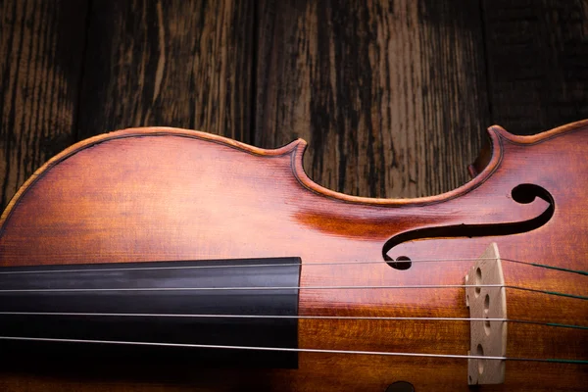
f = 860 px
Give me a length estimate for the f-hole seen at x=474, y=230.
6.7 cm

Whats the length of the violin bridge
4.7 cm

